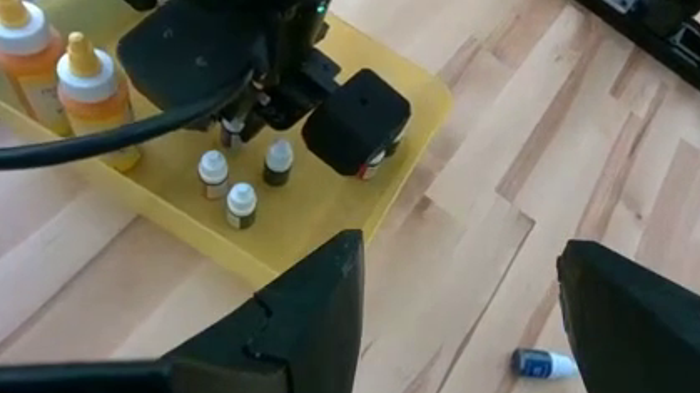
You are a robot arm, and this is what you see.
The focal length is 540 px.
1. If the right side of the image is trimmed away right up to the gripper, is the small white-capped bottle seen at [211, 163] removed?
no
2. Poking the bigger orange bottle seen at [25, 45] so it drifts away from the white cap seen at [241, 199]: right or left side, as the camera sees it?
right
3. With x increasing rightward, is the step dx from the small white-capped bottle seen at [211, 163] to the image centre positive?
yes
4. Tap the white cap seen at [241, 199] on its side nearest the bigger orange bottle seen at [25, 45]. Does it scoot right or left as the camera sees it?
right
